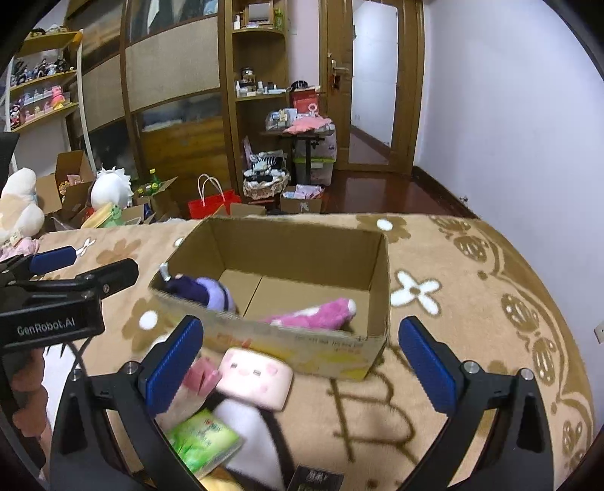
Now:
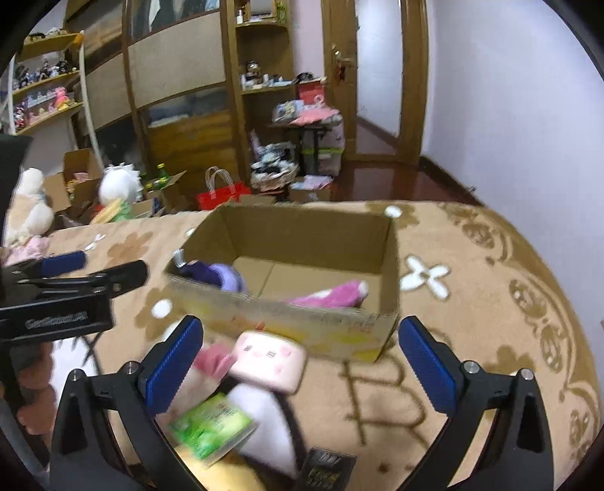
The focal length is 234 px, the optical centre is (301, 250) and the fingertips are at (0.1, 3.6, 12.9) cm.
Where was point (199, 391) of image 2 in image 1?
[185, 406]
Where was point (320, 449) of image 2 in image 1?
[307, 466]
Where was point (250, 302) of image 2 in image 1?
[236, 320]
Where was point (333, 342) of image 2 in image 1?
[321, 360]
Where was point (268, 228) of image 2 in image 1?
[257, 241]
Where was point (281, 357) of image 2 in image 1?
[267, 375]
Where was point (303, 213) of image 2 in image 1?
[292, 228]
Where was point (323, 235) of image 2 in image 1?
[312, 250]
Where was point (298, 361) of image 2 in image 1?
[284, 379]
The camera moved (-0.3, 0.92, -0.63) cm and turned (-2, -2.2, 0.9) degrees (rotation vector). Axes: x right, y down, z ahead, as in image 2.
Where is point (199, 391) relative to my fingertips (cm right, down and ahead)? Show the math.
In image 1: (185, 406)
Lens distortion: too large to triangulate
Depth by eye ~ 19.9 cm
Right of the camera ~ -10.9 cm
Down from the camera ~ 15.1 cm
From the fingertips = (right, down, depth) - fingertips = (-10.9, 15.1, 19.9) - (0.1, 3.6, 12.9) = (-11.0, 11.5, 7.0) cm
Is that point where the fingertips would close? no
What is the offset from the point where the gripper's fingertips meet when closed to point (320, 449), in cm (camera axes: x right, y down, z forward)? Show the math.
In image 1: (307, 466)
Lens distortion: too large to triangulate
Depth by eye ~ 16.3 cm
Right of the camera ~ 1.8 cm
Down from the camera ~ 19.0 cm
From the fingertips = (right, down, depth) - fingertips = (1.8, 19.0, 16.3) - (0.1, 3.6, 12.9) = (1.7, 15.4, 3.4) cm
Is that point where the fingertips would close? no
